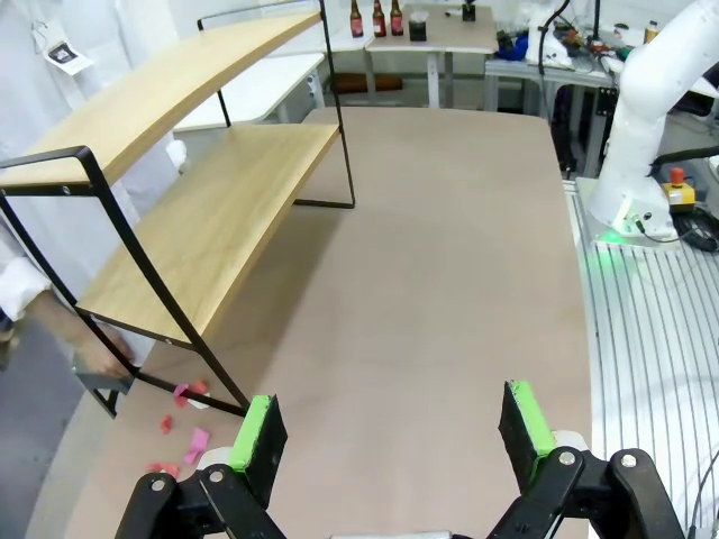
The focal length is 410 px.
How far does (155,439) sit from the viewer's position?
444 mm

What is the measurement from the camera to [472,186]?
71.2 cm

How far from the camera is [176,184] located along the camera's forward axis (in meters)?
0.547

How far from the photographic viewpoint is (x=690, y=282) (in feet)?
2.140

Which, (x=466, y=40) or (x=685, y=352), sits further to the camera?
(x=466, y=40)

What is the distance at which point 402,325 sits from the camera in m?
0.530

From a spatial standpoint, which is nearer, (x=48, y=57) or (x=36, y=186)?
(x=36, y=186)

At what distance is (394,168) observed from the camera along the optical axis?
77.8 cm

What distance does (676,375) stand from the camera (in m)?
0.533

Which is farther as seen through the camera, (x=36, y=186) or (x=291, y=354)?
(x=291, y=354)

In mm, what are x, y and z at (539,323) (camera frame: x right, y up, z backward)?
(232, -62, -500)

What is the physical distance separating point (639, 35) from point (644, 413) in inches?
108.11

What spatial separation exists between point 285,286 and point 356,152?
15.06 inches

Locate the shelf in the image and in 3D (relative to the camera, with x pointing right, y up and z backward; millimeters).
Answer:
(202,213), at (-201, 79, -481)

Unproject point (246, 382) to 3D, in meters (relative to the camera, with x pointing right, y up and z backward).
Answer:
(-0.149, -0.135, -0.496)

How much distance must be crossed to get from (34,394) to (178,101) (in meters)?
1.950

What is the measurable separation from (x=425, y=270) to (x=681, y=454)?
1.664ft

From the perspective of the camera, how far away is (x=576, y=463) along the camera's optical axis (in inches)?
3.30
